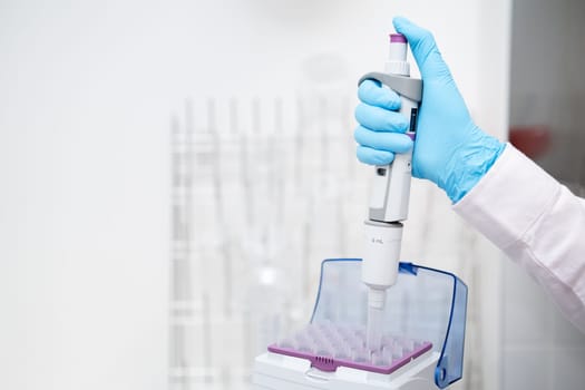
Q: Find the distance between the automatic pipette and the camera. (Unit: metres) Number only.
A: 0.794
Q: 2 meters: is the attached pipette tip at x=374, y=318 farther than that from the camera?
A: No
Q: From the camera, how far is the blue nitrile glove in metres? Number only.
A: 0.852
Q: What's the distance from my viewpoint to the cuff of lab coat in metres? Number only.
A: 0.790
Q: From the camera, how far is the surface at x=533, y=69 in metres? Number only.
A: 1.040
